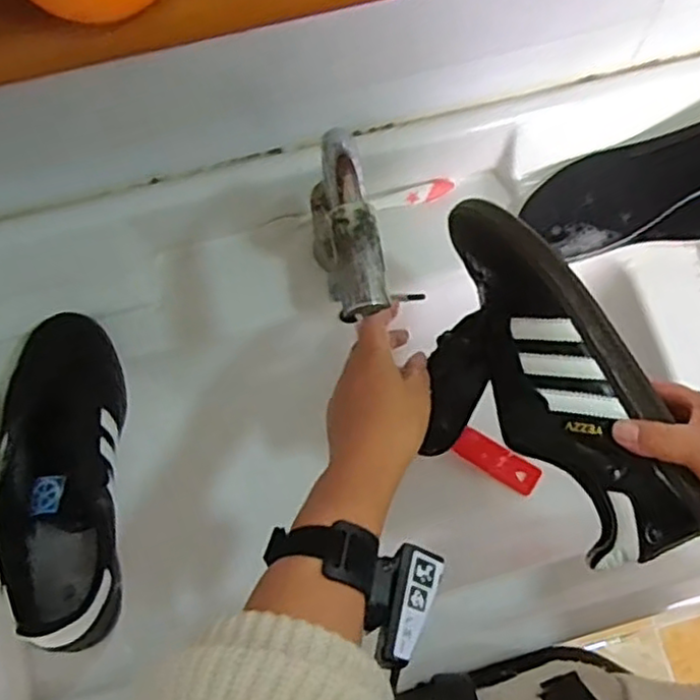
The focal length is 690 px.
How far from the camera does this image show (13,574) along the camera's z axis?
0.564 m

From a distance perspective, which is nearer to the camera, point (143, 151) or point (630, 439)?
point (630, 439)

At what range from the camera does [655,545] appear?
0.454 m

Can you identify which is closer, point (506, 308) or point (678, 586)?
point (506, 308)

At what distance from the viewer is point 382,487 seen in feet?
1.436

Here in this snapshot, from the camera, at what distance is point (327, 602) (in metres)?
0.371

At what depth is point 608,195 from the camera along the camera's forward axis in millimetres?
689

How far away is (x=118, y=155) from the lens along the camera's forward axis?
605 millimetres

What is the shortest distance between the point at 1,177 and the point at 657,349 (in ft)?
2.026

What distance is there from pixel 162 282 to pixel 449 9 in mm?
357

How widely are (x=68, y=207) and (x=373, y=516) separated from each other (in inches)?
16.08

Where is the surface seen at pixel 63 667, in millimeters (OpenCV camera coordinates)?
(-249, 277, 592)

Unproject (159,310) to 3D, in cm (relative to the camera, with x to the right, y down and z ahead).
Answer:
(-18.6, -3.7, 68.4)

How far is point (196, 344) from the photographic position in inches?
27.87

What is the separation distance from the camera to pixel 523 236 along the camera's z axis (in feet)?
1.551

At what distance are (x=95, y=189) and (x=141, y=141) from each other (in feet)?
0.194

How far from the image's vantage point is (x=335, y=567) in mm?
381

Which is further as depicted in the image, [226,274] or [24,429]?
[226,274]

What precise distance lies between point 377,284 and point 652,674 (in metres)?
1.251

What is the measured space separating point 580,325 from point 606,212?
278mm

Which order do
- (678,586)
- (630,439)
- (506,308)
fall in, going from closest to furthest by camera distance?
1. (630,439)
2. (506,308)
3. (678,586)

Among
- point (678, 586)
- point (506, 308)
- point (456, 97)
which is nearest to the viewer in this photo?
point (506, 308)

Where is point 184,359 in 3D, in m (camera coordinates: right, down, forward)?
(-0.166, 0.011, 0.699)
